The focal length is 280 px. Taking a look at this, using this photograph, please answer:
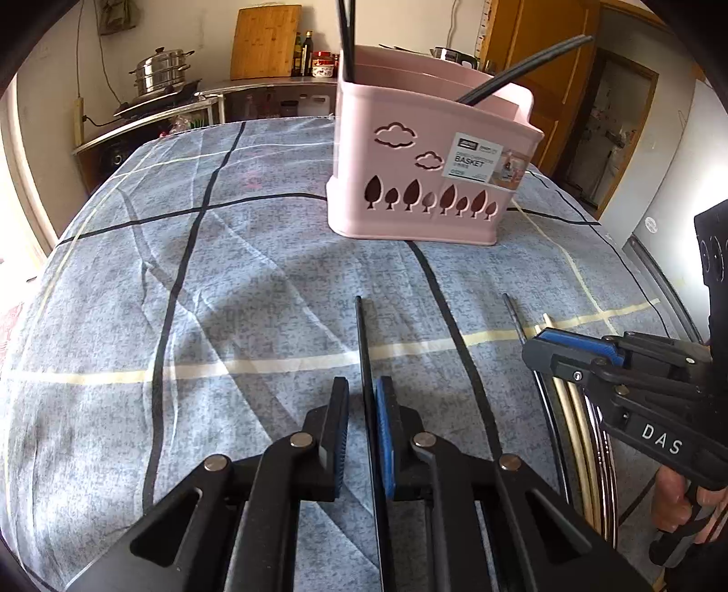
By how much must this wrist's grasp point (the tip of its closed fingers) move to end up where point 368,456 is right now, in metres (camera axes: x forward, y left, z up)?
(-0.023, -0.004, -0.026)

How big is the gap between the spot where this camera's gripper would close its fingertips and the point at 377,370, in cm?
1.2

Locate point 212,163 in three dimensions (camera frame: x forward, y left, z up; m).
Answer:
(0.260, 0.172, 0.175)

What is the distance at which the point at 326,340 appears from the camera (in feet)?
0.46

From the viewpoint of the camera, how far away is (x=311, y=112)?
1.10m

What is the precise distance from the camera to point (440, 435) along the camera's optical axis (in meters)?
0.12

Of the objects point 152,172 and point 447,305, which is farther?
point 152,172

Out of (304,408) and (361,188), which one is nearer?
(304,408)

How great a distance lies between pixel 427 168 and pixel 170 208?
0.22 meters

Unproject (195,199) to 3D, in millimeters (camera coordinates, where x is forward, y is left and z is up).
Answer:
(208, 149, 104)

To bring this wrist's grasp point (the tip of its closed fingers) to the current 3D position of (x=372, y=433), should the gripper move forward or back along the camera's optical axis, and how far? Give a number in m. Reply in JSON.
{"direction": "back", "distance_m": 0.018}

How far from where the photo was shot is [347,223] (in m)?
0.20

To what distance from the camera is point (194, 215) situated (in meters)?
0.19

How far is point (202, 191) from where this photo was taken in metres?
0.22

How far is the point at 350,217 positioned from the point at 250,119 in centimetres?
131.0

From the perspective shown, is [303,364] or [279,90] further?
[279,90]

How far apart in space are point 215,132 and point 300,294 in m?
0.39

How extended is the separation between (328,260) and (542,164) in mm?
1881

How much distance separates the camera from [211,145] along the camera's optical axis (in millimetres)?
298

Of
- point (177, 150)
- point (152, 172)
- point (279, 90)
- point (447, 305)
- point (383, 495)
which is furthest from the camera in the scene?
point (279, 90)

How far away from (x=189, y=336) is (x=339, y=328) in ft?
0.27

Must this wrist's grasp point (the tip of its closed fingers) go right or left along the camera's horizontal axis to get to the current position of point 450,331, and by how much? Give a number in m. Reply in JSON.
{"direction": "right", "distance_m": 0.051}

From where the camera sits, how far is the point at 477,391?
0.13m

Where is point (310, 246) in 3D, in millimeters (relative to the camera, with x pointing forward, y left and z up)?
(178, 32, 44)

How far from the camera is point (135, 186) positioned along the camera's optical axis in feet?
0.74

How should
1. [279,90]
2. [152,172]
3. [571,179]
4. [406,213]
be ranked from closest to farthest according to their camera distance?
[406,213] → [152,172] → [279,90] → [571,179]

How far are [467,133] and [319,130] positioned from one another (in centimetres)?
28.6
